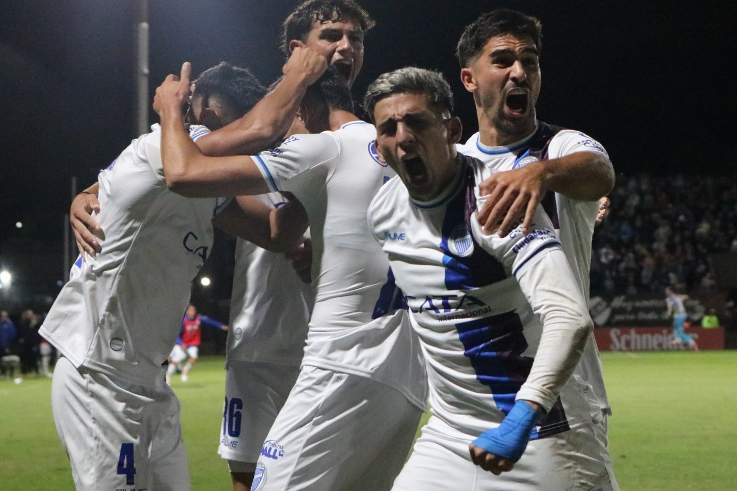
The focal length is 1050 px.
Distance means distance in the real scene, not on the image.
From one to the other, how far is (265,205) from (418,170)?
1171 millimetres

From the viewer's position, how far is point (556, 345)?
2.87m

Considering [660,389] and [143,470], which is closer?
[143,470]

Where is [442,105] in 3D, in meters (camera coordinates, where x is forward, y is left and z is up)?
(3.45, -0.24, 0.46)

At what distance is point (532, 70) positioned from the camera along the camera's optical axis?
365 centimetres

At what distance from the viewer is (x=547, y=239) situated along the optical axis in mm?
3049

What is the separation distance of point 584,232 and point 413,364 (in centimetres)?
89

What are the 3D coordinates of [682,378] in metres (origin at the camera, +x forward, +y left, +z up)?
(21.80, -6.56, -2.78)

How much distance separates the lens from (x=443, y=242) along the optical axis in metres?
3.30

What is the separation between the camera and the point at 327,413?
3872 mm

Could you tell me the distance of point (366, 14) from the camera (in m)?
4.83

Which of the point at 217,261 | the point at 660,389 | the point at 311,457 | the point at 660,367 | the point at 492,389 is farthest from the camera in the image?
the point at 217,261

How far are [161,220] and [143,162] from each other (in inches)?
9.5

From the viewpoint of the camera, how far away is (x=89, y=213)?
14.6 feet

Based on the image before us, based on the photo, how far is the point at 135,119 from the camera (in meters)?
9.30

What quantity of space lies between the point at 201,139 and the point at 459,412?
1.50 metres

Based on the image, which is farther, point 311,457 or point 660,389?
point 660,389

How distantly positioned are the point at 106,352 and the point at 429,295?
151 cm

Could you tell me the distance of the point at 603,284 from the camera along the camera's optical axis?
1649 inches

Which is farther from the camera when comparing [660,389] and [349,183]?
[660,389]

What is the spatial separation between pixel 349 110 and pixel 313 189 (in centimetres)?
59

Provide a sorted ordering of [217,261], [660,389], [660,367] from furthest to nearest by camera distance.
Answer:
1. [217,261]
2. [660,367]
3. [660,389]

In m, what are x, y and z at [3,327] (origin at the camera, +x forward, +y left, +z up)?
(28.94, 9.95, -2.24)
